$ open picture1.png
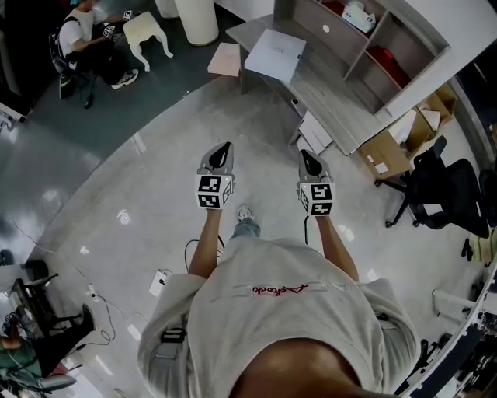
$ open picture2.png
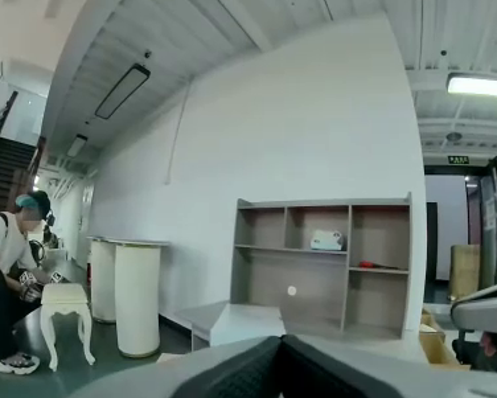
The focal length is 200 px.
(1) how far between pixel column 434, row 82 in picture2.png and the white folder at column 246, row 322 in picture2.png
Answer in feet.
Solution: 8.5
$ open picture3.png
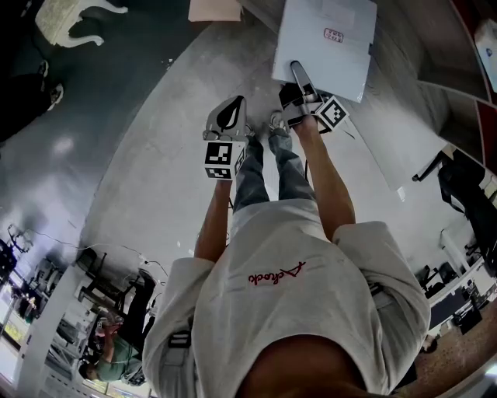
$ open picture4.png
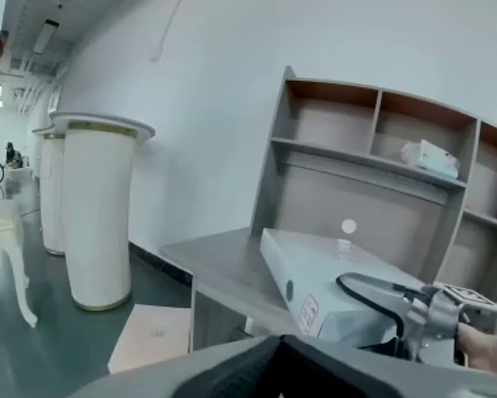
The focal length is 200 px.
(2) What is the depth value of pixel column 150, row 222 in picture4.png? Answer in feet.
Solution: 3.9
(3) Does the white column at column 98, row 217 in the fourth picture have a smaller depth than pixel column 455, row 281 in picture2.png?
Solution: yes
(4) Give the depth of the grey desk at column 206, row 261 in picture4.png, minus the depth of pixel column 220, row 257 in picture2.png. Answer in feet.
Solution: -2.9
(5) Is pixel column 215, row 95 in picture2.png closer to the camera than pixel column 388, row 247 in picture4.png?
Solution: no
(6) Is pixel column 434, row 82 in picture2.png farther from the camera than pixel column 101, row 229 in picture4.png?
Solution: yes
